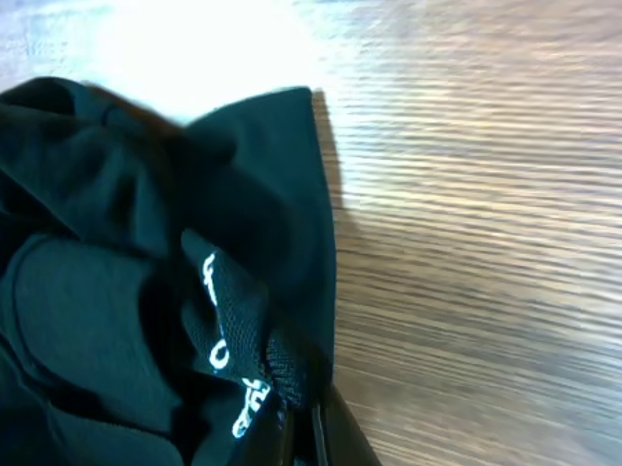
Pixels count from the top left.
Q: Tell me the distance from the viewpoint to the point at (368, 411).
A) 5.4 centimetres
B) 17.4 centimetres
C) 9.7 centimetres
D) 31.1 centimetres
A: B
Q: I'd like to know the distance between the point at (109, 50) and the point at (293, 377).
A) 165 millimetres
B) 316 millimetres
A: A
